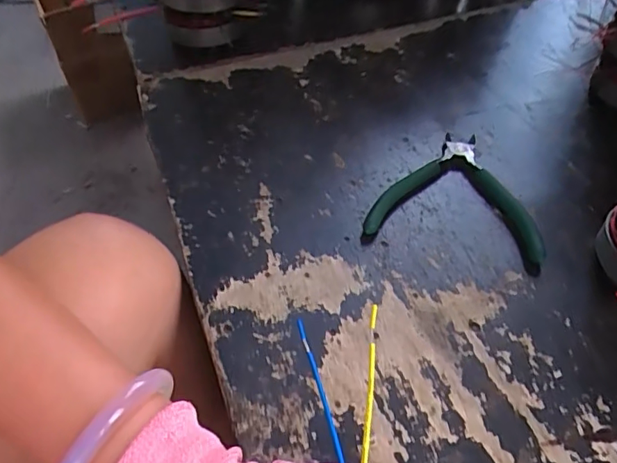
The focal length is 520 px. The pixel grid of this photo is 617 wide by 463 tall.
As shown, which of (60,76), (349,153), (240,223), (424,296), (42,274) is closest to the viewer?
(42,274)

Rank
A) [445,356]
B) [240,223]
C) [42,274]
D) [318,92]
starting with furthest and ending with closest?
1. [318,92]
2. [240,223]
3. [445,356]
4. [42,274]

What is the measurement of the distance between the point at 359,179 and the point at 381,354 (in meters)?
0.168

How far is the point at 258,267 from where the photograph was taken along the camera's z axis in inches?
14.90

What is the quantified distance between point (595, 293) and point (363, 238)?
167mm

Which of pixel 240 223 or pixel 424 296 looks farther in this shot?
pixel 240 223

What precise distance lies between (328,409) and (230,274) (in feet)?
0.399

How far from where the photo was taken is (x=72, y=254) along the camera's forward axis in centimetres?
31.2

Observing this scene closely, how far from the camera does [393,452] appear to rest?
0.289m

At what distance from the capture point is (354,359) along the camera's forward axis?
0.327m

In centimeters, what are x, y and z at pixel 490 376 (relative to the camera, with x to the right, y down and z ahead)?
(11.3, 8.9, 32.2)

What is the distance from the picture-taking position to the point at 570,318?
34.9 centimetres

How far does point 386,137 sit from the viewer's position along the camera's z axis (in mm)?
485

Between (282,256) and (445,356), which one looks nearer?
(445,356)

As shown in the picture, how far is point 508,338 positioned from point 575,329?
45 millimetres

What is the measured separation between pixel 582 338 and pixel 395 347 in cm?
12.2

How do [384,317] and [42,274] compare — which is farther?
[384,317]

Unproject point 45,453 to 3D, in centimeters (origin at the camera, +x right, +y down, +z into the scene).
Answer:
(-11.9, 10.1, 23.6)

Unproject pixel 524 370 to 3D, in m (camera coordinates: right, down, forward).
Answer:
(0.134, 0.086, 0.325)

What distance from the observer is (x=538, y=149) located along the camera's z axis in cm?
48.0

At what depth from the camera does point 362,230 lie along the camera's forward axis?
0.404 metres

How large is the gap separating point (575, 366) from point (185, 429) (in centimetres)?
24.4

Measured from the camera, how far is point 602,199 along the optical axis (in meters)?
0.431
